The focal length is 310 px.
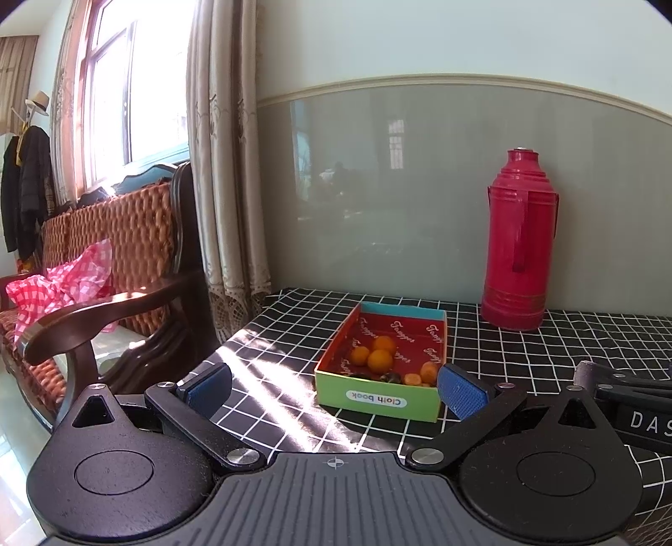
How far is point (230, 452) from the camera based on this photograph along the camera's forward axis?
6.2cm

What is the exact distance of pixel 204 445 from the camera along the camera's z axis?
6.3 cm

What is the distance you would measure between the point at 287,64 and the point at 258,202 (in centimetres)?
41.2

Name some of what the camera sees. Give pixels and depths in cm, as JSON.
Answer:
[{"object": "wooden wicker bench", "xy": [143, 238], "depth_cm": 85.9}, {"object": "shallow cardboard box", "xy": [379, 400], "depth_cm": 37.3}, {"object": "black checked tablecloth", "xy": [525, 357], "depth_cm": 47.3}, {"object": "pink checked cloth", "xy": [66, 277], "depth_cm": 88.1}, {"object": "tall red thermos", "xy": [519, 244], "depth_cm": 49.7}]

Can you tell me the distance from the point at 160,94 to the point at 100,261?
752mm

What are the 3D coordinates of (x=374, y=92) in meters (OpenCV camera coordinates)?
(0.095, -0.481, 0.649)

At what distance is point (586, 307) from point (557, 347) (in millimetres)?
252

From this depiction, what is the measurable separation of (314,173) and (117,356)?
715 mm

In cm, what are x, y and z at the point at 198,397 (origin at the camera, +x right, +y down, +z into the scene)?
(-5.1, 3.9, 10.4)

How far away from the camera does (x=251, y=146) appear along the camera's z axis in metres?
0.714

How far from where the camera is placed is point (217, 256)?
76.7 centimetres

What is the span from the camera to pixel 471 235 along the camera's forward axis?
0.677 metres

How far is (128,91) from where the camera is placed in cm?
104.3

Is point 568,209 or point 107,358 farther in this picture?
point 107,358

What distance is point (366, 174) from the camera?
2.383 feet

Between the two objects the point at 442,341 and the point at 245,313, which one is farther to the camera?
the point at 245,313

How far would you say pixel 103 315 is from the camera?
1.807ft

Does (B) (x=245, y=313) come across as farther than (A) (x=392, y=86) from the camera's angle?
Yes
